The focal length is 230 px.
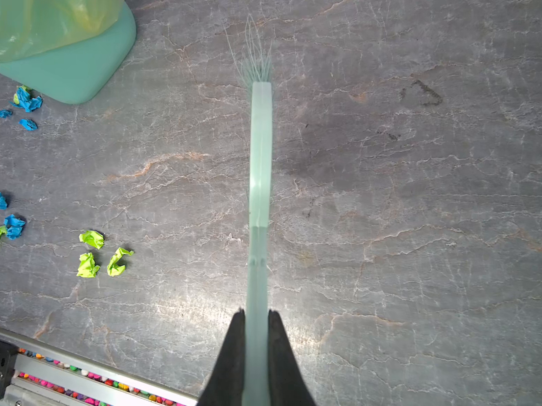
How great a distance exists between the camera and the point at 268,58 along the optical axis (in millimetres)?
327

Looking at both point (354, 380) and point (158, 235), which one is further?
point (158, 235)

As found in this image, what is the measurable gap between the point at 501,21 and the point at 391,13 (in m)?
0.131

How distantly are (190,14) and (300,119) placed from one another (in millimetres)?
245

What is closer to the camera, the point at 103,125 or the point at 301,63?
the point at 301,63

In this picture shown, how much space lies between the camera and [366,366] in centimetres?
28.3

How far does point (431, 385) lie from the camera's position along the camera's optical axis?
0.906 ft

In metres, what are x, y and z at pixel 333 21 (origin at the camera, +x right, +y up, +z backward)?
(0.088, 0.242, -0.323)

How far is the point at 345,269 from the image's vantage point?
0.294m

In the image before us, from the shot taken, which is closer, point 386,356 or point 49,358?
point 386,356

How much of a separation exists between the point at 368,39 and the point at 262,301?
0.361m

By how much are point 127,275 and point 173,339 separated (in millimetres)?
108

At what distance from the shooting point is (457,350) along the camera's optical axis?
277mm

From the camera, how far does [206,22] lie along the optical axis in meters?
0.342

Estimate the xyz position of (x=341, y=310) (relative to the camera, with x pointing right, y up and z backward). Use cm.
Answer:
(8.5, -12.3, -29.0)

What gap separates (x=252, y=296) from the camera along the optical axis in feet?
0.293

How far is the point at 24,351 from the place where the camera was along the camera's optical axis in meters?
0.328
